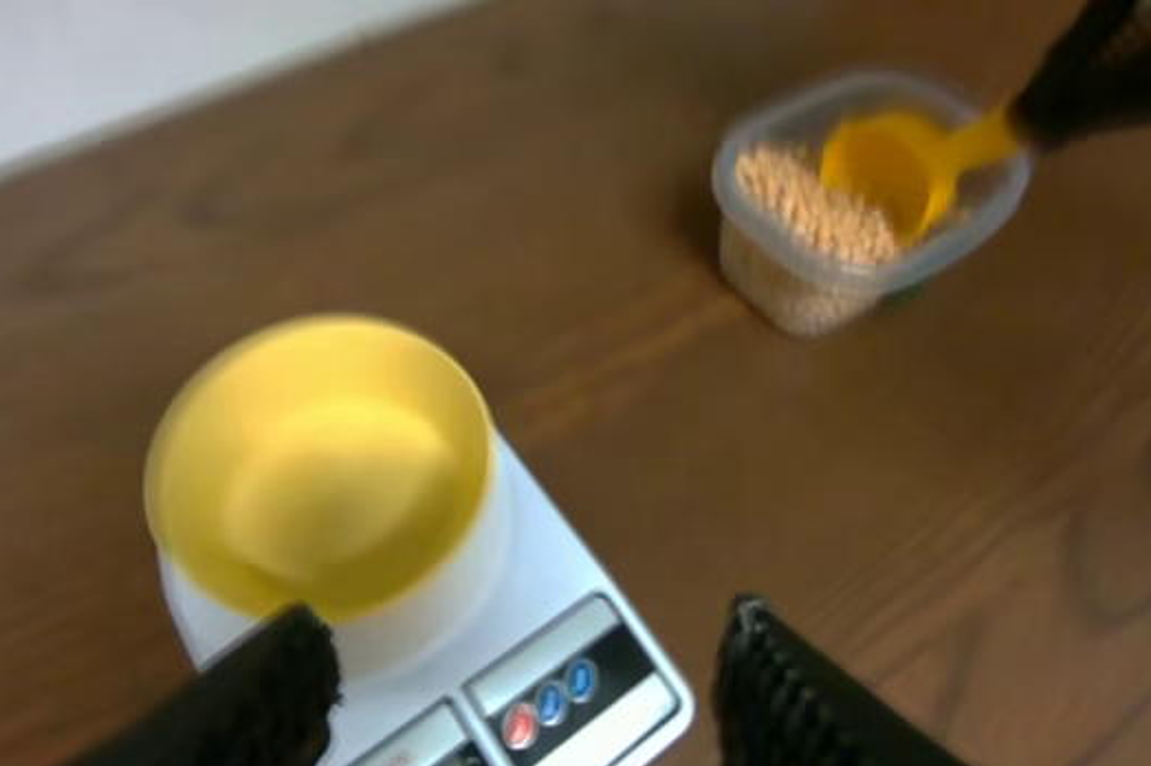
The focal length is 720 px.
(1) How broad is the pale-yellow bowl (m)?
Solution: 0.117
(2) I need to know which is nearer the camera, the white scale or the yellow scoop at <899, 161>.
Solution: white scale
(3) Estimate, in the real 3D scene, the distance from the white scale at <540, 701> to the yellow scoop at <899, 161>. Measure in m.
Solution: 0.300
